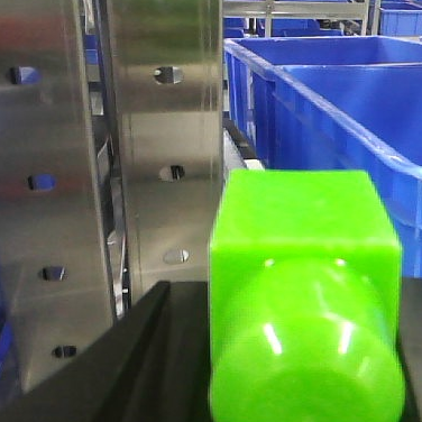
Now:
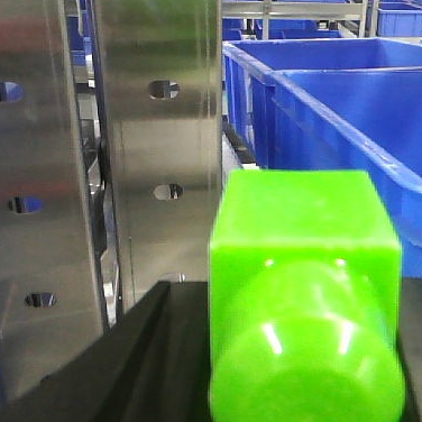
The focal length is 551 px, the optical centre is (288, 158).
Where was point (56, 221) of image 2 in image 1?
[69, 197]
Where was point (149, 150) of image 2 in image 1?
[155, 133]
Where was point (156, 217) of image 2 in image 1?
[161, 195]
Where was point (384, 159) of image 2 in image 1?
[379, 147]
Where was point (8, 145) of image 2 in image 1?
[25, 125]
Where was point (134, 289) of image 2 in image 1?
[140, 268]
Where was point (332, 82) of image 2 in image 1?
[331, 77]
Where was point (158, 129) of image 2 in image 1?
[164, 113]
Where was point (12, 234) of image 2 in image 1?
[29, 208]
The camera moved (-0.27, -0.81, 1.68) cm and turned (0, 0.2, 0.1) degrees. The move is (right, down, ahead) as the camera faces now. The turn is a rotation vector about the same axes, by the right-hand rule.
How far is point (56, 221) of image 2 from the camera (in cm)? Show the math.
Same point in image 1: (69, 197)
Lens distortion: small
Corrected for the turn = (69, 197) rotated by (0, -0.2, -0.1) degrees = (67, 197)
Disparity in y = 197 - 221 = -24 px
Pixels from centre = 197 - 158 = 39 px
Depth = (focal length * move down - pixels from centre * move ahead) / disparity = (551 * (-0.81) - 39 * 1.68) / (-24) = (-446.31 - 65.52) / (-24) = -511.83 / (-24) = 21.3 cm
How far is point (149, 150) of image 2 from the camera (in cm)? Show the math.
Same point in image 1: (155, 133)
Lens distortion: small
Corrected for the turn = (155, 133) rotated by (0, -0.2, -0.1) degrees = (153, 133)
Disparity in y = 133 - 150 = -17 px
Pixels from centre = 133 - 158 = -25 px
Depth = (focal length * move down - pixels from centre * move ahead) / disparity = (551 * (-0.81) - (-25) * 1.68) / (-17) = (-446.31 - (-42)) / (-17) = -404.31 / (-17) = 23.8 cm
